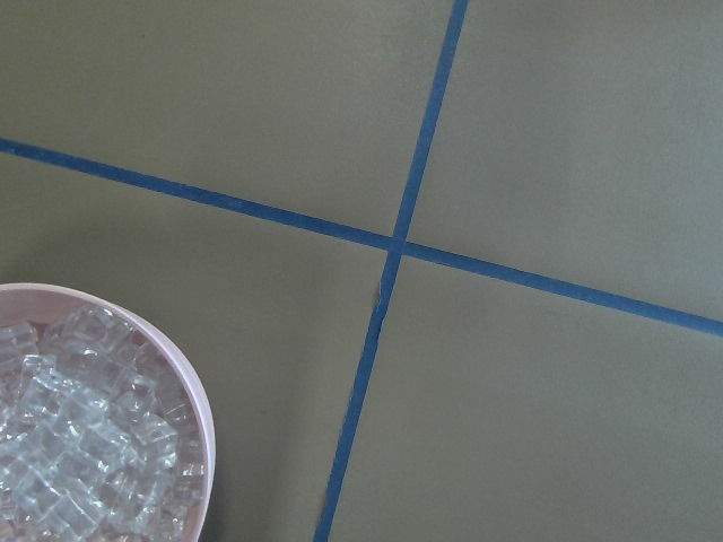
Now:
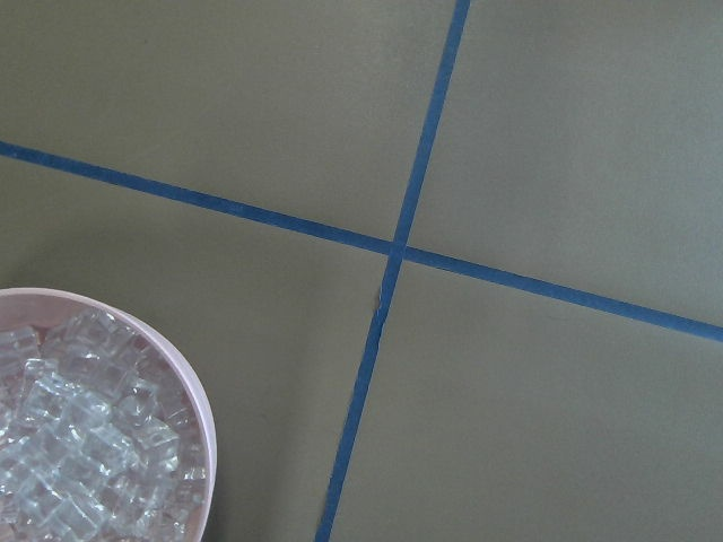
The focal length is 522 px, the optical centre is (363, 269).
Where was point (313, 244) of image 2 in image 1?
[312, 239]
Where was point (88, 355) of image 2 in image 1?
[86, 351]
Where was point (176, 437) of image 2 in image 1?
[175, 433]
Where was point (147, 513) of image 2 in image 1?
[146, 509]
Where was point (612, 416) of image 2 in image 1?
[613, 411]
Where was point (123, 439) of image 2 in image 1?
[122, 435]
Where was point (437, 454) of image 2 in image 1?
[437, 450]
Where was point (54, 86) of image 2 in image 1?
[51, 81]
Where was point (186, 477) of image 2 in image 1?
[185, 473]
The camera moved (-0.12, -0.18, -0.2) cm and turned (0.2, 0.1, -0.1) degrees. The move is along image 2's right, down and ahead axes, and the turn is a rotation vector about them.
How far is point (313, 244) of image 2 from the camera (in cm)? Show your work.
Match in image 1: (312, 239)
Lens distortion: small
Corrected for the turn = (312, 239) rotated by (-0.2, -0.1, 0.1) degrees = (311, 241)
Disparity in y = 241 - 244 = -3 px, too small to triangulate
Depth ≈ 38.0 cm
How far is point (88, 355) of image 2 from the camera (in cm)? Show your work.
Match in image 1: (86, 351)
Lens distortion: small
Corrected for the turn = (86, 351) rotated by (-0.2, -0.1, 0.1) degrees = (85, 352)
Disparity in x = 85 - 88 = -3 px, too small to triangulate
Depth ≈ 32.5 cm
